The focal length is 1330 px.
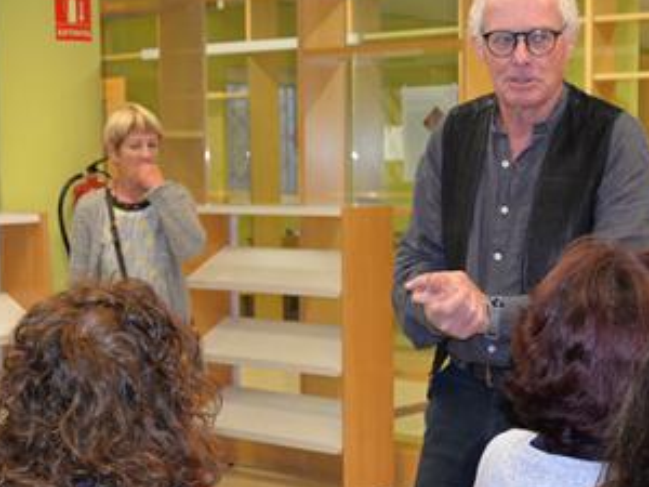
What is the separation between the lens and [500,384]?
2196mm

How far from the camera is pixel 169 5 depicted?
262 inches

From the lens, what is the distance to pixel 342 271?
538cm

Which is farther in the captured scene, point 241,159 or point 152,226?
point 241,159

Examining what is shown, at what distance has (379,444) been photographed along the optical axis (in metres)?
5.58

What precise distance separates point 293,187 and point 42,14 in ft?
7.01

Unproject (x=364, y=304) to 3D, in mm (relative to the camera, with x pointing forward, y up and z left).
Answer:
(5436, -248, -164)

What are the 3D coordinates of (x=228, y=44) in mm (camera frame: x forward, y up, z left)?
(6854, 1001, 483)

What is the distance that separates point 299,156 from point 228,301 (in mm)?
765

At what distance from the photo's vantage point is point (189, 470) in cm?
174

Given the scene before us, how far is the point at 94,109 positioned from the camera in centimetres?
608

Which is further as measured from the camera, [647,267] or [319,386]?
[319,386]

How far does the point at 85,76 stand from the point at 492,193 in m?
3.76

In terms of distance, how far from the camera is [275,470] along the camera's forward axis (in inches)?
242

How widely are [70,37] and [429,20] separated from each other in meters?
1.59

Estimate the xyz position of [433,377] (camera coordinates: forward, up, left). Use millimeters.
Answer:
(2604, -264, -215)

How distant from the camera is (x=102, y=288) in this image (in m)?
1.84

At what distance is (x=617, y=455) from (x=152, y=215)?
3.88 meters

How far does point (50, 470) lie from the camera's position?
1.69 metres

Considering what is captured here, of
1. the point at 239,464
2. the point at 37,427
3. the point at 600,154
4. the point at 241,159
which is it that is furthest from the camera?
the point at 241,159

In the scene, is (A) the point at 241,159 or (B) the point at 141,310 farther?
(A) the point at 241,159

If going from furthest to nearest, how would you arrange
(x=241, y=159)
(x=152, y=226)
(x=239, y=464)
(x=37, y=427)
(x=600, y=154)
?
(x=241, y=159) → (x=239, y=464) → (x=152, y=226) → (x=600, y=154) → (x=37, y=427)

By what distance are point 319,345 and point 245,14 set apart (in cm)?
225
